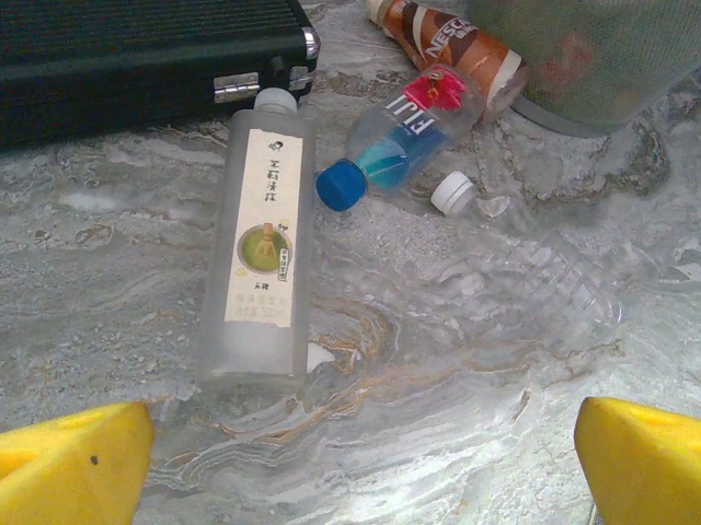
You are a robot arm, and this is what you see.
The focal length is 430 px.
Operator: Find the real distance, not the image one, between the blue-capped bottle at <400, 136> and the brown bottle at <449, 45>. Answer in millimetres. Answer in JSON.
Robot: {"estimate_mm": 116}
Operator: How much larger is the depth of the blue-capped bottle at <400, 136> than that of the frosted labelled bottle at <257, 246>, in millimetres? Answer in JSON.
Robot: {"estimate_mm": 69}
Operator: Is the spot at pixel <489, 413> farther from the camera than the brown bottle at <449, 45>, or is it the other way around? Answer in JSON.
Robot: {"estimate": "brown bottle at <449, 45>"}
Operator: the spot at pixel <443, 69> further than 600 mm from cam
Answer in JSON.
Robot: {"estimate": false}
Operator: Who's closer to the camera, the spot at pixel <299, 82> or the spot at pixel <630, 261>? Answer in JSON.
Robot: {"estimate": "spot at pixel <299, 82>"}
